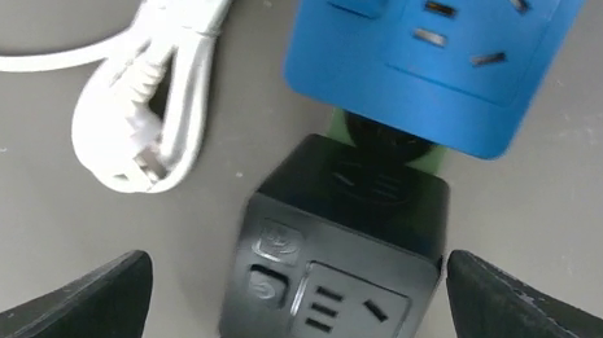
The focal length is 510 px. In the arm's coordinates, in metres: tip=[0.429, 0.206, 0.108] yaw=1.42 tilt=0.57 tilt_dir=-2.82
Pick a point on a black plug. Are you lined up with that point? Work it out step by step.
Black plug: at (335, 276)
Spot straight below the gripper: (298, 259)
Gap right in the picture ≈ 0.011 m
Gap up in the picture ≈ -0.003 m
Picture right, in the arm's axes = (cos(yaw), sin(yaw)) = (cos(1.42), sin(1.42)) = (0.150, 0.989)
Picture up, in the arm's axes = (-sin(yaw), cos(yaw)) = (-0.989, 0.150)
Move = gap right × picture right + gap up × picture up = 0.011 × (0.150, 0.989) + (-0.003) × (-0.989, 0.150) = (0.005, 0.010) m
New position = tip + move = (0.429, 0.206) + (0.005, 0.010) = (0.434, 0.216) m
Length of the move = √(0.005² + 0.010²) = 0.011 m
Lined up (within 0.02 m)? 0.011 < 0.02, so yes
